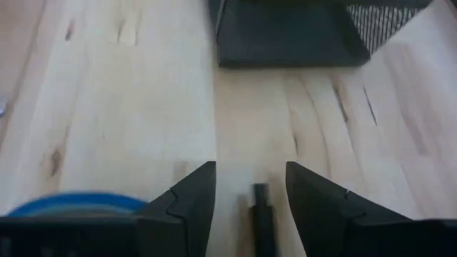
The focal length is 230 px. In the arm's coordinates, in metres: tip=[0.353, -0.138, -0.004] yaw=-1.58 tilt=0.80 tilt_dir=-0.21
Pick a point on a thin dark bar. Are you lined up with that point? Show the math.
Thin dark bar: at (260, 210)
Spot straight below the gripper: (247, 172)
Gap right in the image ≈ 0.005 m
Gap up in the image ≈ -0.018 m
Image right, in the arm's axes = (cos(yaw), sin(yaw)) = (cos(-1.58), sin(-1.58)) = (-0.009, -1.000)
Image up, in the arm's axes = (-sin(yaw), cos(yaw)) = (1.000, -0.009)
Move = gap right · image right + gap up · image up = 0.005 · (-0.009, -1.000) + (-0.018) · (1.000, -0.009) = (-0.018, -0.005) m
Target = tip + move = (0.353, -0.138) + (-0.018, -0.005) = (0.335, -0.143) m
Distance to move = √((-0.018)² + (-0.005)²) = 0.019 m
Lined up (within 0.02 m)? 0.019 < 0.02, so yes
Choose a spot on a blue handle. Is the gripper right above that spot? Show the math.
Blue handle: at (71, 203)
Spot straight below the gripper: (247, 172)
Gap right in the image ≈ -0.076 m
Gap up in the image ≈ -0.018 m
Image right, in the arm's axes = (cos(yaw), sin(yaw)) = (cos(-1.58), sin(-1.58)) = (-0.009, -1.000)
Image up, in the arm's axes = (-sin(yaw), cos(yaw)) = (1.000, -0.009)
Move = gap right · image right + gap up · image up = -0.076 · (-0.009, -1.000) + (-0.018) · (1.000, -0.009) = (-0.017, 0.076) m
Target = tip + move = (0.353, -0.138) + (-0.017, 0.076) = (0.336, -0.062) m
Distance to move = √((-0.017)² + 0.076²) = 0.078 m
Lined up (within 0.02 m)? 0.078 ≥ 0.02, so no
